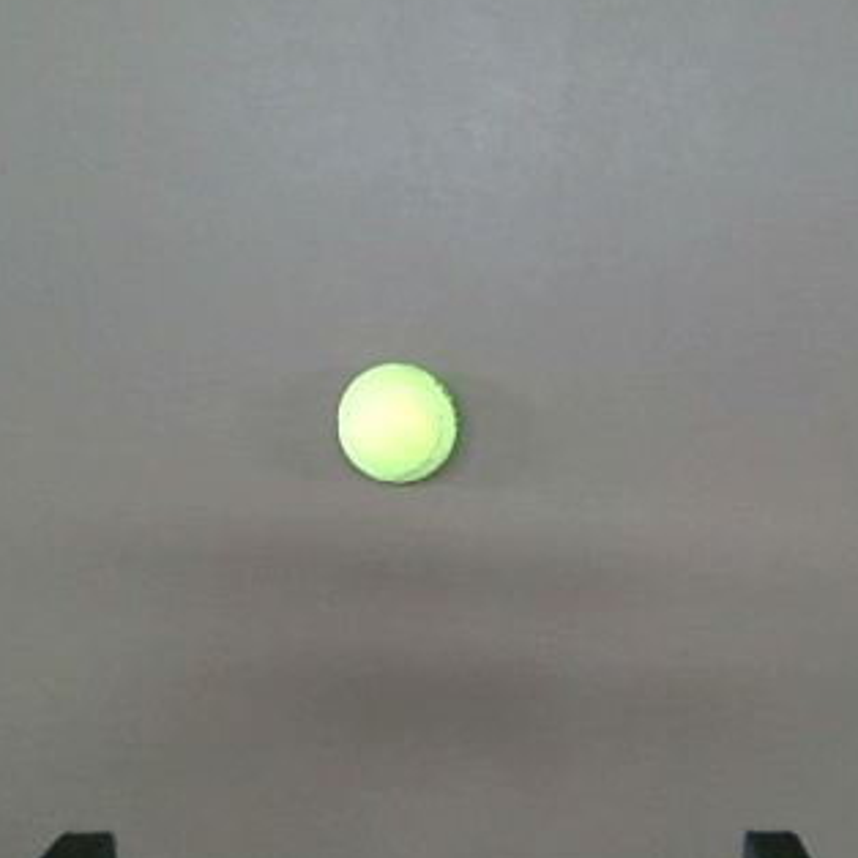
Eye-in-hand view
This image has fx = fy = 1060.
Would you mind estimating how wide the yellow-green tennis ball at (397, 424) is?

Just about 2.6 inches.

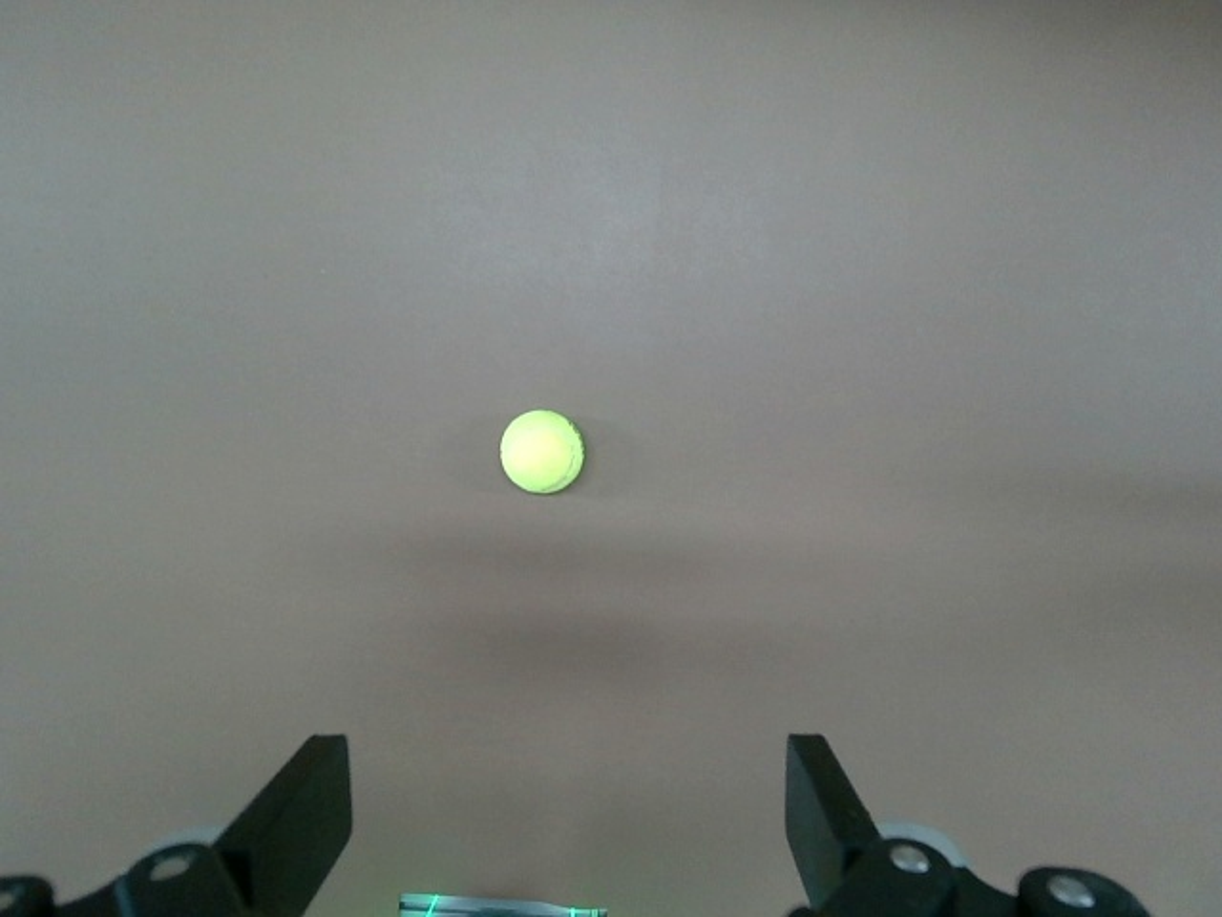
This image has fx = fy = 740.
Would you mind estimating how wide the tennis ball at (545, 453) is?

Just about 2.6 inches.

